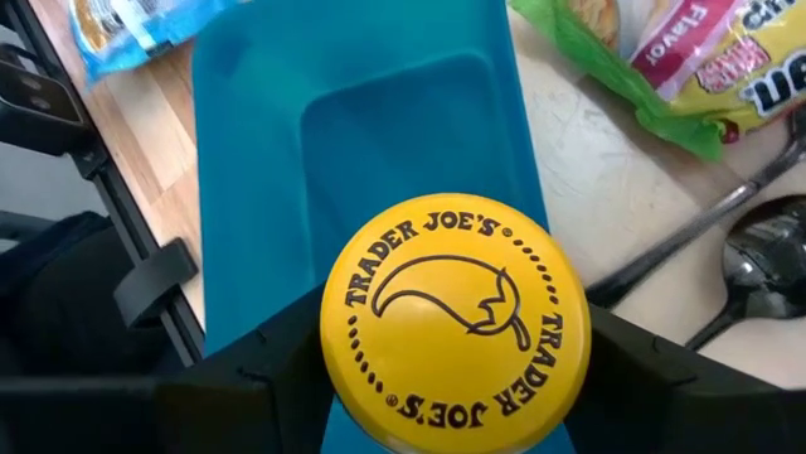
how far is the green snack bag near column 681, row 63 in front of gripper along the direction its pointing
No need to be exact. 6 cm ahead.
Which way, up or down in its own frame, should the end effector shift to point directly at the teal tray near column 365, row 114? For pointing at the teal tray near column 365, row 114, the required vertical shift in the tool frame is up.
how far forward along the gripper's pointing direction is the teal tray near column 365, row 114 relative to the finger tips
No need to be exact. It's 12 cm.
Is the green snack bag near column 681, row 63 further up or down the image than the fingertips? In the image, the green snack bag near column 681, row 63 appears further up.
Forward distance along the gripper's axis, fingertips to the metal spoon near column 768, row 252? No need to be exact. 5 cm more.
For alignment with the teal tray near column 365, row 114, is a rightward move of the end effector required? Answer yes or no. No
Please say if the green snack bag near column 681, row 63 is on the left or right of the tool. Hmm, right.
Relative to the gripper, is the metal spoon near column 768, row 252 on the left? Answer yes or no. No
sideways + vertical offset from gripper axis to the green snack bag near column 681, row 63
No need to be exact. You'd move 9 cm to the right and 6 cm up.
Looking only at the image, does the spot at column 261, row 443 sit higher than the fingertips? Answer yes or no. No.
